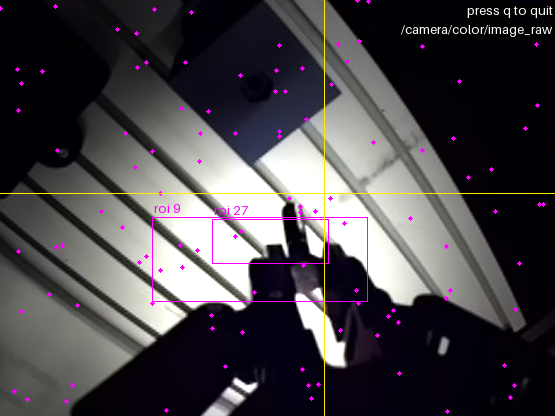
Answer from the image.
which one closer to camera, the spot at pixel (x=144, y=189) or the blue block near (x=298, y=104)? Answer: the blue block near (x=298, y=104)
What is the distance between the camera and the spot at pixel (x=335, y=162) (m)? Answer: ~0.385 m
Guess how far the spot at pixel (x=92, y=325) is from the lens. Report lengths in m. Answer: ~0.427 m
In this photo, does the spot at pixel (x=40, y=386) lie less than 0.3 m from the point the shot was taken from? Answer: no
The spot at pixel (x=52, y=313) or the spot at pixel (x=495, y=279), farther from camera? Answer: the spot at pixel (x=495, y=279)
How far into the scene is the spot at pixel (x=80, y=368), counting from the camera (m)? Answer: ~0.457 m
